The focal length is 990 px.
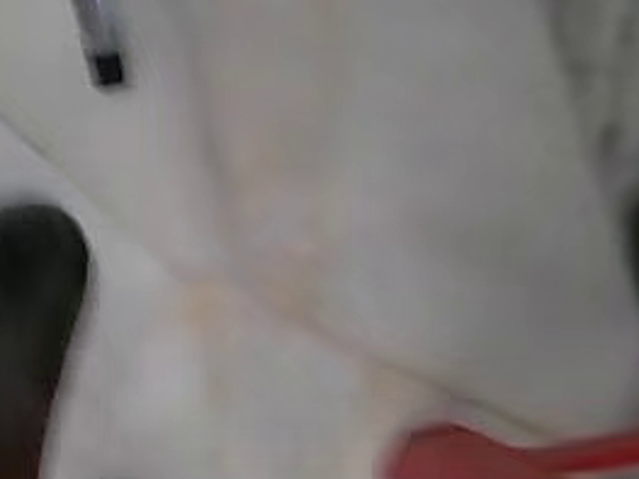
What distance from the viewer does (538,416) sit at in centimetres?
67.7

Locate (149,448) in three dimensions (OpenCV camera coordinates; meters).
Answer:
(-0.113, 0.138, 0.648)

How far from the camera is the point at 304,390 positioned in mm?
661

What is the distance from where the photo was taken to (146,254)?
0.658 metres

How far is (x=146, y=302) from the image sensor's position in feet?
2.149

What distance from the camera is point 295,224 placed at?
26.34 inches

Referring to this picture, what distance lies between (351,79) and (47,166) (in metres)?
0.217

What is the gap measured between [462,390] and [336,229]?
135mm

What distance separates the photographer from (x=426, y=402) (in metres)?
0.669

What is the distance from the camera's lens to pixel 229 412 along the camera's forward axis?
0.655 metres

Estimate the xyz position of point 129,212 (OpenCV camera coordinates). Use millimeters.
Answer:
(-129, -18, 658)

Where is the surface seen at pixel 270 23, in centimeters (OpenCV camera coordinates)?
(-3.4, -14.9, 67.8)

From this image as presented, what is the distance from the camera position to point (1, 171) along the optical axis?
2.137 ft

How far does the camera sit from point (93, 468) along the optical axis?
642 mm
